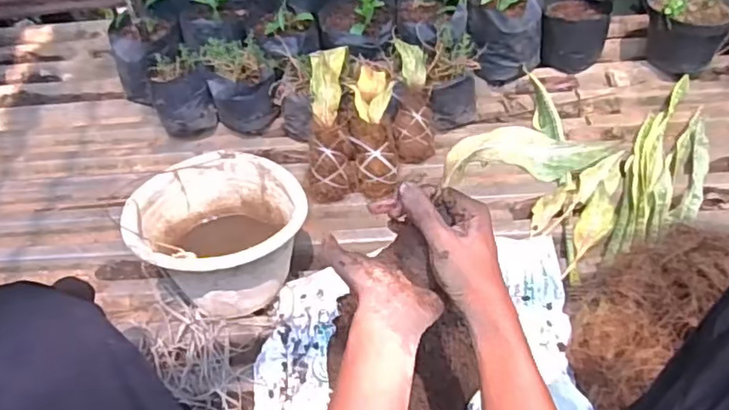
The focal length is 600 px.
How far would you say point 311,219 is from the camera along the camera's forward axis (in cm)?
104.7

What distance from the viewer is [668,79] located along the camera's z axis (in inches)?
46.98

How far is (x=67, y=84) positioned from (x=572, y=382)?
1209 millimetres

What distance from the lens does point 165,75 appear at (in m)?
1.147

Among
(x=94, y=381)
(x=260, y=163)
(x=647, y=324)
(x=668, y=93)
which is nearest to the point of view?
(x=94, y=381)

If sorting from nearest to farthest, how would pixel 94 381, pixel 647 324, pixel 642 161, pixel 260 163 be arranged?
pixel 94 381 < pixel 647 324 < pixel 260 163 < pixel 642 161

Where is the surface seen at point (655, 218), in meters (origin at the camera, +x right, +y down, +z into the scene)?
(0.447, 0.020, 0.926)

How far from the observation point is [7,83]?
1.362m

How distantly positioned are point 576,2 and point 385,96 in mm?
463

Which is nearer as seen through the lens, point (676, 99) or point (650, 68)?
point (676, 99)

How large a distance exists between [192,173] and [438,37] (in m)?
0.518

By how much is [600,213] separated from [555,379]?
32.3 centimetres

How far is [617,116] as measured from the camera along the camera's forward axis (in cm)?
113.4

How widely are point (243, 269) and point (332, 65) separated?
0.404 m

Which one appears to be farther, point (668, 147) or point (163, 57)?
point (163, 57)

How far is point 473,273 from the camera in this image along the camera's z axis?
0.491m

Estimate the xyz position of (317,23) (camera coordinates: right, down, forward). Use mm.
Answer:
(-93, -357, 1180)

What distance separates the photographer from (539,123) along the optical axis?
1128 mm

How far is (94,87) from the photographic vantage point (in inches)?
52.28

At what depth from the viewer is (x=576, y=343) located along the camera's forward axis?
79.0cm

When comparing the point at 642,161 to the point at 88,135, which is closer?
the point at 642,161

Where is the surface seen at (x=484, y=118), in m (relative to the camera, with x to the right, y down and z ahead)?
(0.235, -0.170, 1.183)

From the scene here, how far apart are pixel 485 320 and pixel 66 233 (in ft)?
2.854
